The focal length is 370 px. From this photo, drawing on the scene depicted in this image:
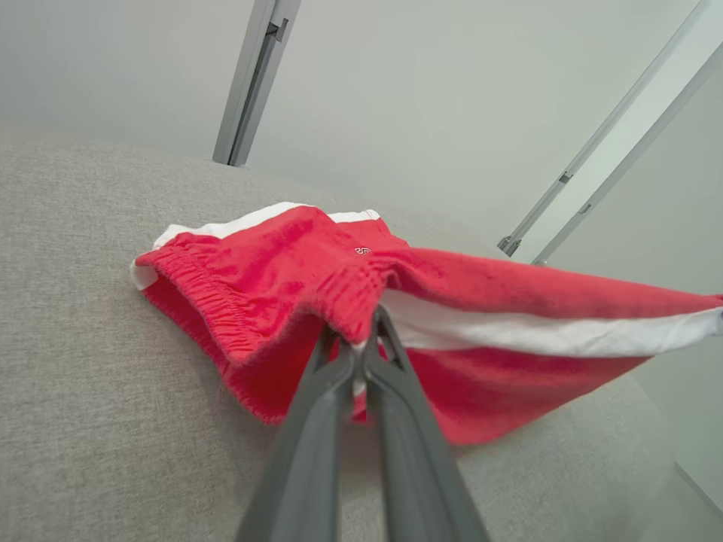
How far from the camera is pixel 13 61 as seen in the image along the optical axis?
45.0 centimetres

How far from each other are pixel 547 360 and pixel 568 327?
0.018 meters

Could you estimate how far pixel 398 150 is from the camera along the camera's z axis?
2.740 ft

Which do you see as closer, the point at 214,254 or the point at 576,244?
the point at 214,254

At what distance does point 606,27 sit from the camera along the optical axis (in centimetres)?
82.6

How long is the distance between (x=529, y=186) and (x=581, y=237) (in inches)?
8.87

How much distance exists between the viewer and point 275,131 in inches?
27.32

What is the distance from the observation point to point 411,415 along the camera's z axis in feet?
0.220

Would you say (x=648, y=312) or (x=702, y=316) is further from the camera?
(x=702, y=316)

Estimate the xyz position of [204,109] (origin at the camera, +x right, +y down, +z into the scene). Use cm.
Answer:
(-25.8, -26.6, 60.2)

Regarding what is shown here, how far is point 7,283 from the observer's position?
17.6 cm

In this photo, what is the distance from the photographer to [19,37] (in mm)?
437

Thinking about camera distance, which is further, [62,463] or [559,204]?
[559,204]

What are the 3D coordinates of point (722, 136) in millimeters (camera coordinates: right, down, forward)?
(901, -335, 870)

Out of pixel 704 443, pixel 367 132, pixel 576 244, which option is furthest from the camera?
pixel 576 244

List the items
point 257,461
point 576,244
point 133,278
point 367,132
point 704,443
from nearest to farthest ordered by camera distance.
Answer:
point 257,461, point 133,278, point 367,132, point 704,443, point 576,244

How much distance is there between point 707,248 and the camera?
0.882m

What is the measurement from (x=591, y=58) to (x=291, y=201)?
0.914 m

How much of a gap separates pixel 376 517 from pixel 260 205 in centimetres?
26.9

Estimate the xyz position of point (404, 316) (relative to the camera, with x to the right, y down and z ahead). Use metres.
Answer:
(0.014, 0.015, 0.121)

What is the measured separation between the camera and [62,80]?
0.489 meters

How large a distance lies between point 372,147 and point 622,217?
30.21 inches

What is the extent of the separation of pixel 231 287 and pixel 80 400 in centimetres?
8.1
